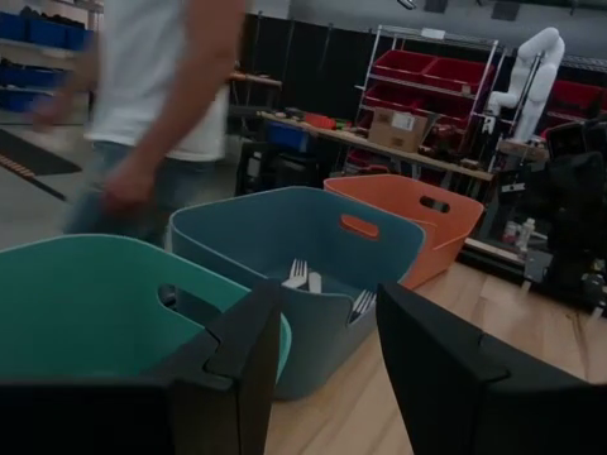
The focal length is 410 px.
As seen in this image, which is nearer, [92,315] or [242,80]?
[92,315]

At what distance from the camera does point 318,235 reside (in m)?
0.57

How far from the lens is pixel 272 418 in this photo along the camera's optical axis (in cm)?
32.5

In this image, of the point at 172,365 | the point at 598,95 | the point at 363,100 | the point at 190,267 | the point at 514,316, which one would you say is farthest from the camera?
the point at 363,100

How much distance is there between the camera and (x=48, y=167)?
3.36m

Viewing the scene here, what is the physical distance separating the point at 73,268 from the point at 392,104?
450.7 cm

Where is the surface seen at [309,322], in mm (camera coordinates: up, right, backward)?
(-70, 4, -300)

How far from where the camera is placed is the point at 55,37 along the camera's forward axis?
5.14m

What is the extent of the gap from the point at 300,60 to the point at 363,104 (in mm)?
962

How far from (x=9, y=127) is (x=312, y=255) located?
16.224 ft

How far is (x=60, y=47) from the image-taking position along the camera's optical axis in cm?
520.2

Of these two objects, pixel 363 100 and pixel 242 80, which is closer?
pixel 242 80

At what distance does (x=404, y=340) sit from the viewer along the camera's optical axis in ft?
0.28

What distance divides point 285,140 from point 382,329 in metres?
3.48

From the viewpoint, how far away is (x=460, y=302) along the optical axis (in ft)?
1.98

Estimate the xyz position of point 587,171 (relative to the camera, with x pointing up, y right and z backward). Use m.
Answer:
(0.072, 0.361, -0.521)

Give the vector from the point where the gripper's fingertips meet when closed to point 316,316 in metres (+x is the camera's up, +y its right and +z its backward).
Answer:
(-0.045, 0.001, -0.188)

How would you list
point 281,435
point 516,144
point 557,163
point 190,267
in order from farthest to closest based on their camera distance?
point 516,144 > point 557,163 > point 281,435 > point 190,267

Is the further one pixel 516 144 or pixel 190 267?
pixel 516 144

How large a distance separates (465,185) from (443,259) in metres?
2.56

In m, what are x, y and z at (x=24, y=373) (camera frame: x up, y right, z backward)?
(-0.101, -0.194, -0.278)

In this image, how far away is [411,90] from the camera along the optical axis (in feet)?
14.16

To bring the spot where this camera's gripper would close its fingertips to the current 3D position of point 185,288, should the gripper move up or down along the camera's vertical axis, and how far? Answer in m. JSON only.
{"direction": "down", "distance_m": 0.024}

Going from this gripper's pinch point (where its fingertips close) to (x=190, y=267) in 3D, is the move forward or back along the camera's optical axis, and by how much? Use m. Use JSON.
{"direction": "forward", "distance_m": 0.178}

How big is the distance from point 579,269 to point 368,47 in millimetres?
4465

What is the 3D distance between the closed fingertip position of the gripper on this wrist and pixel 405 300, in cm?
2.3

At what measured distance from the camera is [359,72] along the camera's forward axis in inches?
182.75
